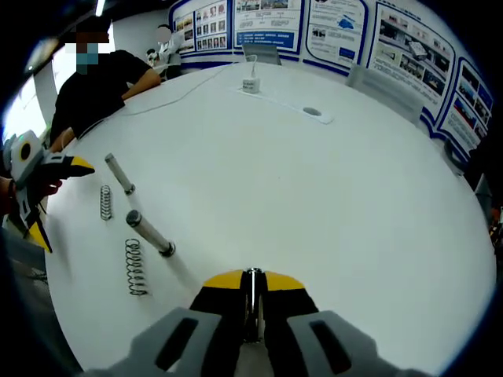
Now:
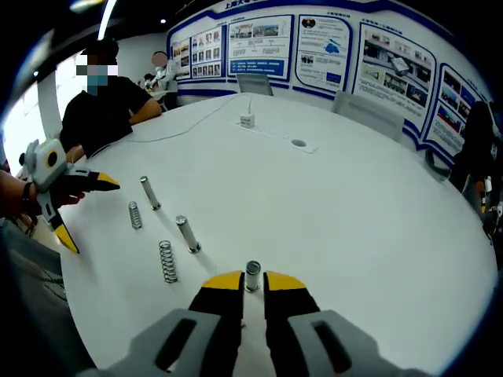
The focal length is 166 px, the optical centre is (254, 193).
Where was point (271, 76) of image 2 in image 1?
[280, 48]
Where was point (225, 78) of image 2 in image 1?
[231, 50]
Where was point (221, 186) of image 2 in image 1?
[209, 161]
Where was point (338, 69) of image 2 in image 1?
[352, 45]
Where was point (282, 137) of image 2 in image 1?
[292, 104]
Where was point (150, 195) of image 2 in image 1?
[120, 177]
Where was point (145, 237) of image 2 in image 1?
[114, 230]
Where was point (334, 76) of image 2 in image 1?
[347, 52]
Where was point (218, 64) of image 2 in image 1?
[224, 36]
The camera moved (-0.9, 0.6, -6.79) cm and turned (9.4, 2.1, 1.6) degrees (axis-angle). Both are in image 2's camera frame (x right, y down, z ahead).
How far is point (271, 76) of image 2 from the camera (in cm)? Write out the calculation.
Match in image 1: (280, 48)
Lens distortion: too large to triangulate
Depth ~ 194.5 cm
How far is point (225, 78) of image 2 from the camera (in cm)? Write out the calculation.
Match in image 1: (231, 50)
Lens distortion: too large to triangulate
Depth ~ 243.9 cm
